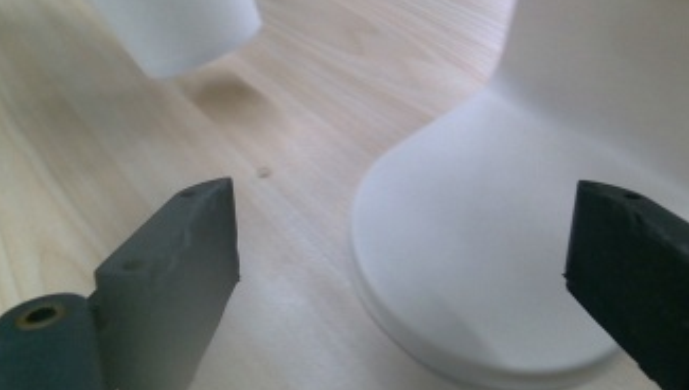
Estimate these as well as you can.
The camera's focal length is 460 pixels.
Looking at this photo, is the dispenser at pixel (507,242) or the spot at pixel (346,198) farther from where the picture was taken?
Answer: The spot at pixel (346,198).
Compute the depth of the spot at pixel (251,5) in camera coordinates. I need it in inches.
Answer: 8.1 in.
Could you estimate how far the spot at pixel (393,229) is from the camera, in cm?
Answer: 15.9 cm.
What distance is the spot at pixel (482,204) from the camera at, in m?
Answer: 0.164 m.
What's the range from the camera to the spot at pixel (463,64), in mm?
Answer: 235 mm.
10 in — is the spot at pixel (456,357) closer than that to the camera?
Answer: Yep.
